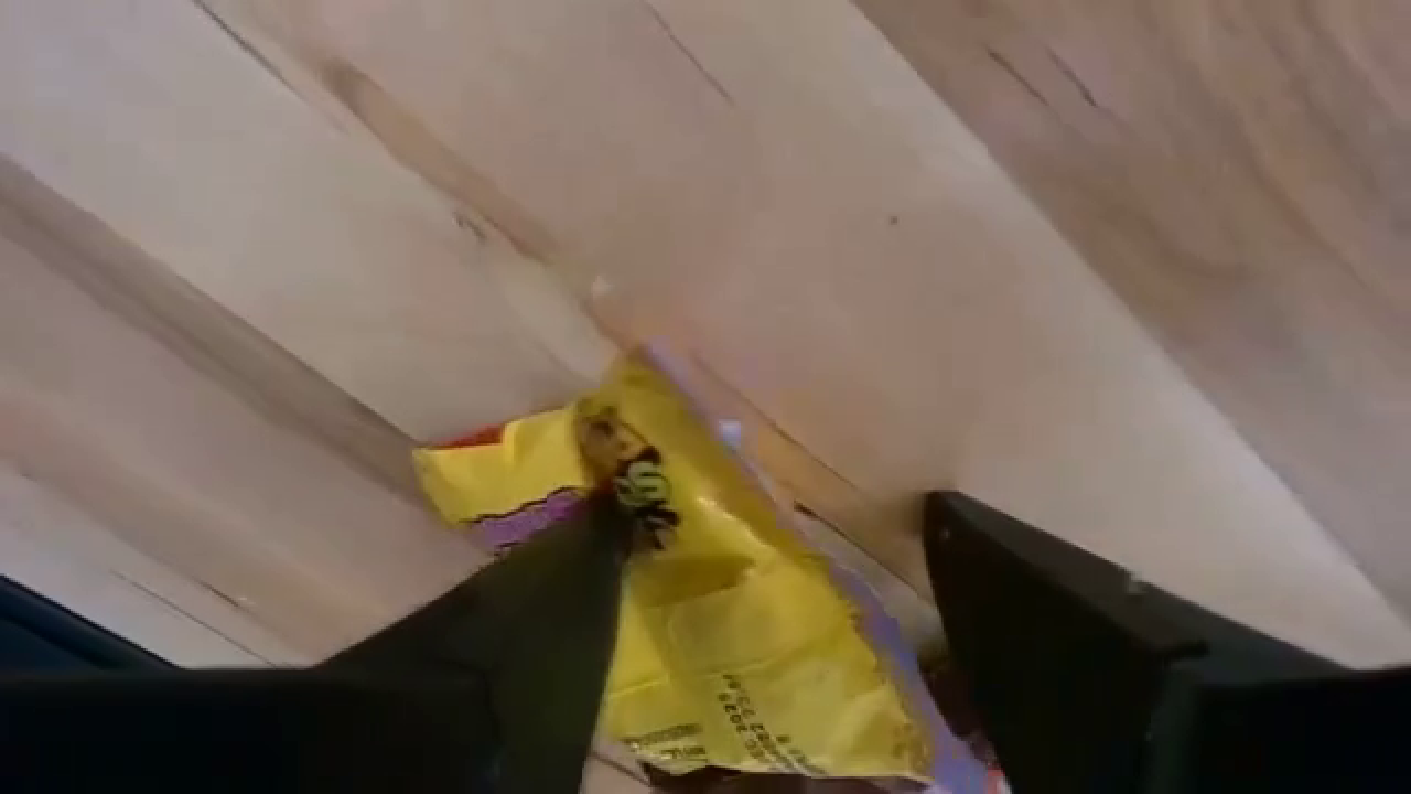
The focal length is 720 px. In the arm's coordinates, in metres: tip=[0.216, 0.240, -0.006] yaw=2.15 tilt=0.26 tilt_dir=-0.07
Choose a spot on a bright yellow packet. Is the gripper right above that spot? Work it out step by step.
Bright yellow packet: at (706, 607)
Going straight down, the gripper lands at: (788, 518)
Offset right in the picture ≈ -0.009 m
Offset up in the picture ≈ -0.001 m
Picture right, in the arm's axes = (cos(yaw), sin(yaw)) = (cos(2.15), sin(2.15)) = (-0.547, 0.837)
Picture up, in the arm's axes = (-sin(yaw), cos(yaw)) = (-0.837, -0.547)
Move = offset right × picture right + offset up × picture up = -0.009 × (-0.547, 0.837) + (-0.001) × (-0.837, -0.547) = (0.006, -0.007) m
Target = tip + move = (0.216, 0.240) + (0.006, -0.007) = (0.222, 0.233) m
Distance to move = √(0.006² + (-0.007)²) = 0.009 m
Lined up (within 0.02 m)? 0.009 < 0.02, so yes
